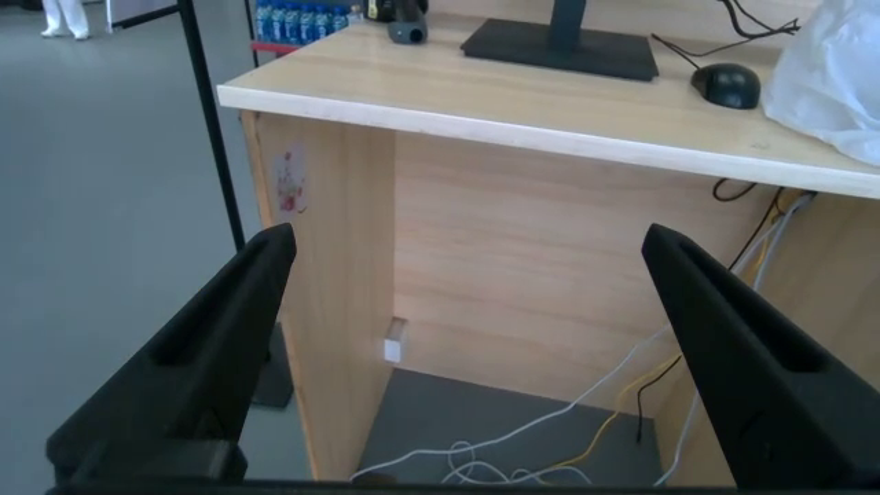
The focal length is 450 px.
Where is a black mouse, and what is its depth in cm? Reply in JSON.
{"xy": [725, 83], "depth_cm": 44.2}
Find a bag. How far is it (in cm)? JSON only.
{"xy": [820, 91], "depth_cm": 37.0}
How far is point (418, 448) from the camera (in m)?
1.116
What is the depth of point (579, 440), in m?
1.130
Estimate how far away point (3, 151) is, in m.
2.183
